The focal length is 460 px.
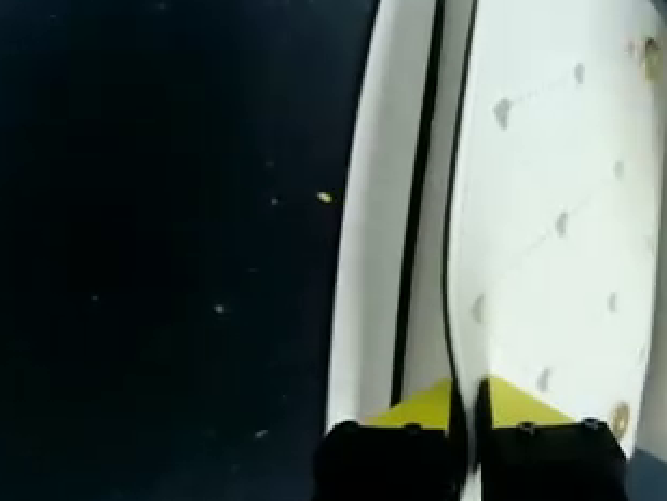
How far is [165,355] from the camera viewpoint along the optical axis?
12.5 centimetres

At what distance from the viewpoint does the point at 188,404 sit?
0.419 ft

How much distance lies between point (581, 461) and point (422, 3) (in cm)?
15.1

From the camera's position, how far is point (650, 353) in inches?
6.17

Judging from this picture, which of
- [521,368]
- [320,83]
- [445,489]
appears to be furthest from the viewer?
[320,83]

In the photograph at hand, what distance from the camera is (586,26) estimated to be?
119 mm

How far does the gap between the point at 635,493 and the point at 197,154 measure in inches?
12.17

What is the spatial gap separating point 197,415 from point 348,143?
0.096m

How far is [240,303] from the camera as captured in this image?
0.436 ft

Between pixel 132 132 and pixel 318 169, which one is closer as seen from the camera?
pixel 132 132

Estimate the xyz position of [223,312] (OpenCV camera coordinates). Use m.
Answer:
(-0.033, 0.018, 0.131)

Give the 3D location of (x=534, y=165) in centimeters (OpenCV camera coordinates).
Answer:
(5.3, -2.3, 11.3)

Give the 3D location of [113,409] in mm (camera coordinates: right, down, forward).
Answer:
(-68, 46, 119)

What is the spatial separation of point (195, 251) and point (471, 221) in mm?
76

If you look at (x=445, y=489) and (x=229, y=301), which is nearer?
(x=445, y=489)

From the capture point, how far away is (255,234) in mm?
134

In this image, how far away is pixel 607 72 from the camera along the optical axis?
12.8 cm

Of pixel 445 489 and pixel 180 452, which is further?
pixel 180 452

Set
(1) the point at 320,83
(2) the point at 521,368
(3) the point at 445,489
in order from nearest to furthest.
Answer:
(3) the point at 445,489, (2) the point at 521,368, (1) the point at 320,83

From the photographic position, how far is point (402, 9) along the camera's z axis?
0.472 feet

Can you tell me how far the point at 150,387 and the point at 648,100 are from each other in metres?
0.206

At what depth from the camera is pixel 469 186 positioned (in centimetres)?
10.2

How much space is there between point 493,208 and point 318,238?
0.184 ft
